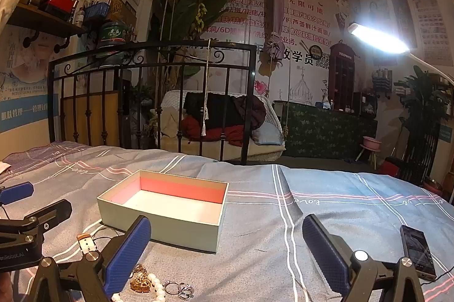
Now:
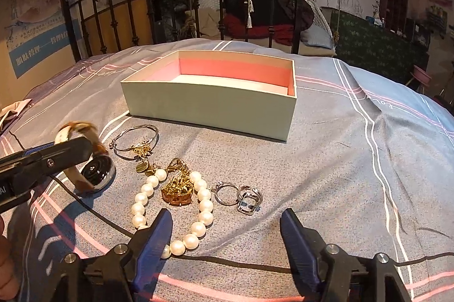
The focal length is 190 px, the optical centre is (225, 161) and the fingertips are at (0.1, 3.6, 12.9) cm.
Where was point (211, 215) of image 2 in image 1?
[164, 298]
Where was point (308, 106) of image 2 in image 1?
[239, 220]
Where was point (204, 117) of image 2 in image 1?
[158, 235]
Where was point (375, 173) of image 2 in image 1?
[289, 266]
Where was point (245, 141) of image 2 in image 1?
[186, 253]
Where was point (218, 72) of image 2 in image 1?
[170, 191]
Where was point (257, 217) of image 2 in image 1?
[191, 301]
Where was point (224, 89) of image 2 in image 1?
[170, 220]
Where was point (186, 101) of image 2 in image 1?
[144, 224]
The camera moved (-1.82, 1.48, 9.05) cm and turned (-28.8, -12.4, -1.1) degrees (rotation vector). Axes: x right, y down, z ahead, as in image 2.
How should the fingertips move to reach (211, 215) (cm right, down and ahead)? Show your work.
Same point in image 1: (164, 298)
Lens distortion: too large to triangulate
Depth by eye ≈ 12.0 cm
Right of the camera = (x - centre x) * depth / focal length = (211 - 225) * 12.0 / 190 = -0.9 cm
Down from the camera = (y - centre y) * depth / focal length = (215 - 161) * 12.0 / 190 = 3.4 cm
Offset = (right, down, depth) - fingertips = (-0.9, 3.4, 12.0) - (0.1, 3.6, 12.9) = (-1.0, -0.2, -0.9) cm
Would closing now pinch that exact spot? yes
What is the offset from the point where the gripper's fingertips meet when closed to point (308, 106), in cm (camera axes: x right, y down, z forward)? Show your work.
Same point in image 1: (239, 220)
Lens distortion: too large to triangulate
Depth by eye ≈ 23.4 cm
Right of the camera ≈ 11.4 cm
Down from the camera ≈ -7.6 cm
Offset = (right, down, depth) - fingertips = (11.4, -7.6, 23.4) - (0.1, 3.6, 12.9) = (11.3, -11.2, 10.5) cm
Would closing now pinch that exact spot? no
